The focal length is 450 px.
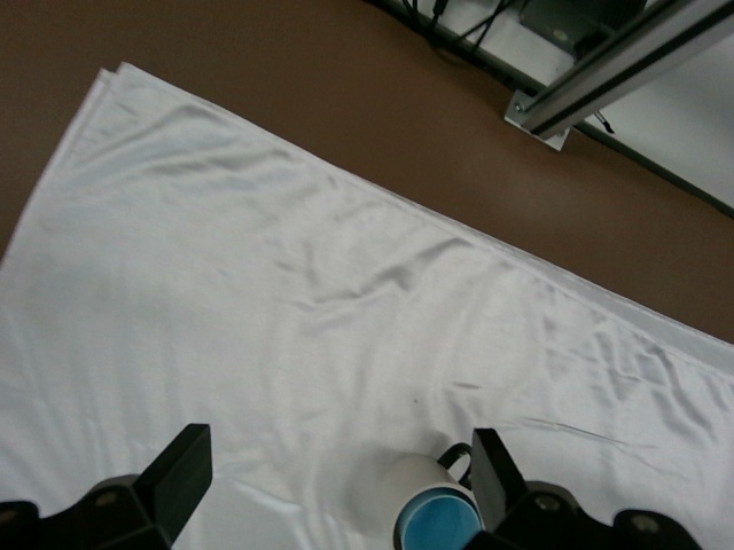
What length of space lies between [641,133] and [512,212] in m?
0.202

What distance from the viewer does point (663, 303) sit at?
21.74 inches

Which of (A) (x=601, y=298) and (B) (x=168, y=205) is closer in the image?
(B) (x=168, y=205)

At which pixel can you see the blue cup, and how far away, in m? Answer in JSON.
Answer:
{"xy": [438, 525], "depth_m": 0.397}

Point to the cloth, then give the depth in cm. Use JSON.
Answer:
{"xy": [288, 288], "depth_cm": 47.3}

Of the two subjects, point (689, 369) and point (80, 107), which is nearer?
point (80, 107)

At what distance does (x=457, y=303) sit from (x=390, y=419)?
0.491ft

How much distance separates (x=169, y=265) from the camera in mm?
454

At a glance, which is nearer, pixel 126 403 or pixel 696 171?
pixel 126 403

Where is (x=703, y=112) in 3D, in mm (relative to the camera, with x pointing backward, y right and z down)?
(-559, 423, -212)

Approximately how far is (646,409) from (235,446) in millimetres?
488

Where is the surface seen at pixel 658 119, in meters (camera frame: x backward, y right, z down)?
(-0.551, 0.361, -0.201)

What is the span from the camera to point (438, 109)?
50.8 centimetres

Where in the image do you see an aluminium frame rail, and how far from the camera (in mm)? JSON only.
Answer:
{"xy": [607, 64], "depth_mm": 366}

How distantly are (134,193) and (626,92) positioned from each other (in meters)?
0.469

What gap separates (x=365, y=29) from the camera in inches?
19.53

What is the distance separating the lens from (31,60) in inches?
17.22

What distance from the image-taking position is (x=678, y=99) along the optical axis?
55.4 cm

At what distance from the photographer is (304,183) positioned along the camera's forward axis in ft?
1.568

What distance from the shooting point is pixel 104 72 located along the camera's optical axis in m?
0.448

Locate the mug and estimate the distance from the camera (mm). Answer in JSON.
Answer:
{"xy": [404, 487], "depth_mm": 428}
